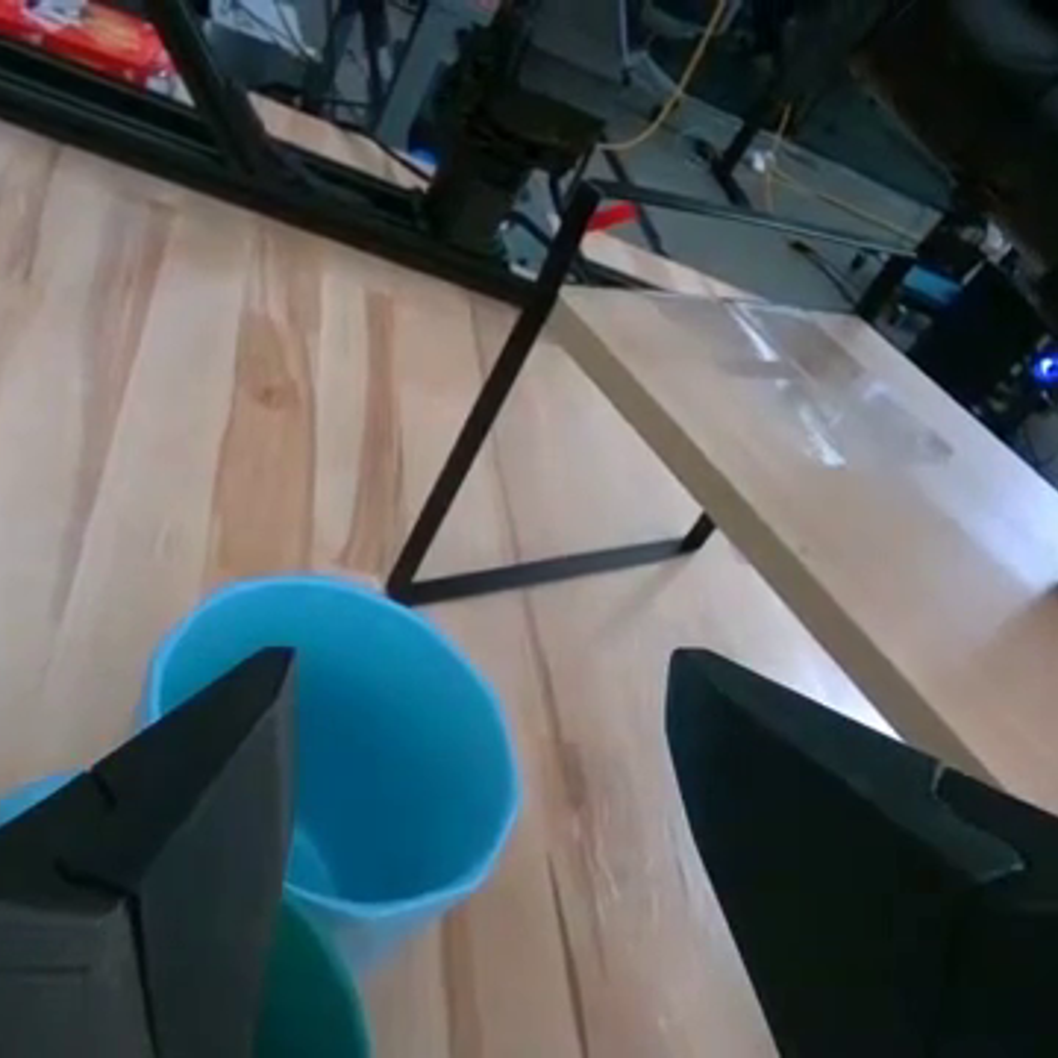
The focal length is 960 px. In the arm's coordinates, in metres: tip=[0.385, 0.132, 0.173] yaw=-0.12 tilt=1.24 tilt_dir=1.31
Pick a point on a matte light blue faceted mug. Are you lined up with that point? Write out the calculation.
Matte light blue faceted mug: pixel (407, 783)
Going straight down, the gripper lands at: (279, 1013)
Error right in the image: about 0.034 m
Error up in the image: about 0.074 m
Image right, in the arm's axes = (cos(yaw), sin(yaw)) = (cos(-0.12), sin(-0.12)) = (0.993, -0.120)
Image up, in the arm's axes = (-sin(yaw), cos(yaw)) = (0.120, 0.993)
Move = error right * image right + error up * image up = 0.034 * (0.993, -0.120) + 0.074 * (0.120, 0.993) = (0.043, 0.069) m
Target = tip + move = (0.385, 0.132) + (0.043, 0.069) = (0.428, 0.201) m
Length of the move = sqrt(0.043^2 + 0.069^2) = 0.081 m
Lined up (within 0.02 m)? 0.081 >= 0.02, so no
